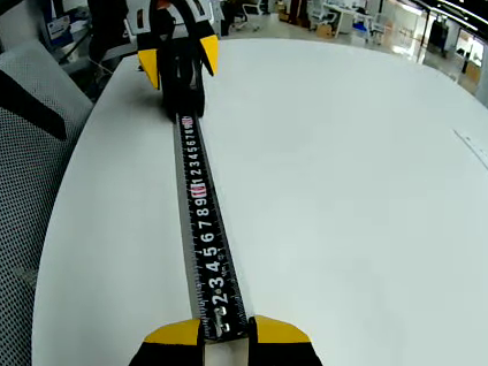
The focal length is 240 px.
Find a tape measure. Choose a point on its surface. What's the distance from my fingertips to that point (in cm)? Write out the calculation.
Where the fingertips would meet: at (234, 309), depth ≈ 12.5 cm
Tape measure: at (222, 314), depth ≈ 11.7 cm
Forward = object depth - fingertip depth = 11.7 - 12.5 = -0.8 cm
Right of the fingertips ≈ -0.6 cm
Down from the fingertips ≈ -0.1 cm
Straight-line distance = √(forward² + right² + down²) = √((-0.8)² + (-0.6)² + (-0.1)²) = 1.0 cm
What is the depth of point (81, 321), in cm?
12.2
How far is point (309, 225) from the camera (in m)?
0.165
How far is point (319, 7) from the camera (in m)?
3.093
